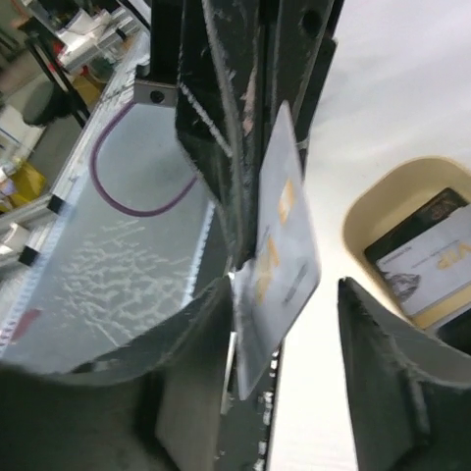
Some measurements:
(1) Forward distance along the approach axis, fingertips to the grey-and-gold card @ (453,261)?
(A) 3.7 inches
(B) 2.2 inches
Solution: (A) 3.7 inches
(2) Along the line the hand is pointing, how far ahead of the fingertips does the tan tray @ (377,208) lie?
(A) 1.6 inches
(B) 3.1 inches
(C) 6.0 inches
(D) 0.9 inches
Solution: (C) 6.0 inches
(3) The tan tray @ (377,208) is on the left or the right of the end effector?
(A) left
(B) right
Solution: (B) right
